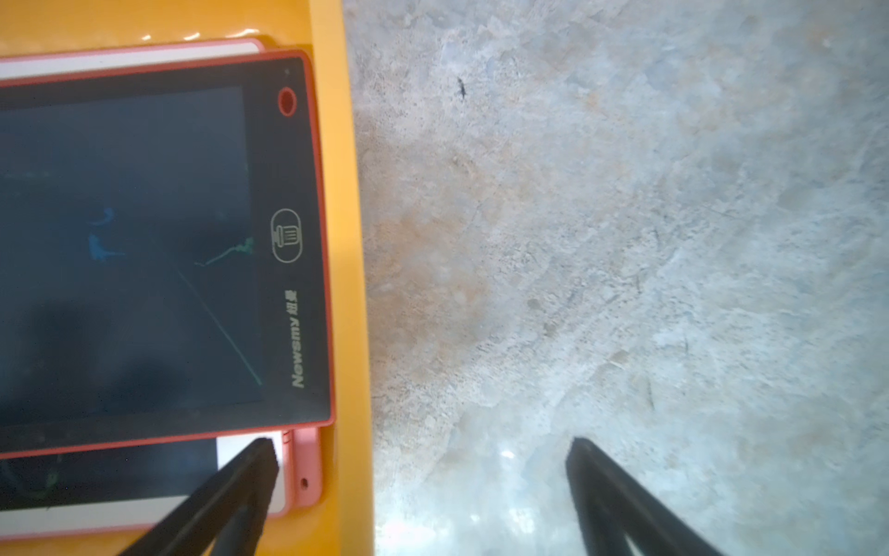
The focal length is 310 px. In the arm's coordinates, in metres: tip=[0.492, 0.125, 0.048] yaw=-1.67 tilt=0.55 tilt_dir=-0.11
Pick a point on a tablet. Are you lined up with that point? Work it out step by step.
Tablet: at (165, 298)
Spot straight below the gripper: (428, 412)
Offset right in the picture ≈ -0.093 m
Offset up in the picture ≈ 0.044 m
Picture right, in the arm's axes = (cos(yaw), sin(yaw)) = (cos(-1.67), sin(-1.67)) = (-0.099, -0.995)
Picture up, in the arm's axes = (-sin(yaw), cos(yaw)) = (0.995, -0.099)
Move = offset right × picture right + offset up × picture up = -0.093 × (-0.099, -0.995) + 0.044 × (0.995, -0.099) = (0.053, 0.088) m
Target = tip + move = (0.492, 0.125) + (0.053, 0.088) = (0.545, 0.213) m
Distance to move = √(0.053² + 0.088²) = 0.103 m
Lined up (within 0.02 m)? 0.103 ≥ 0.02, so no
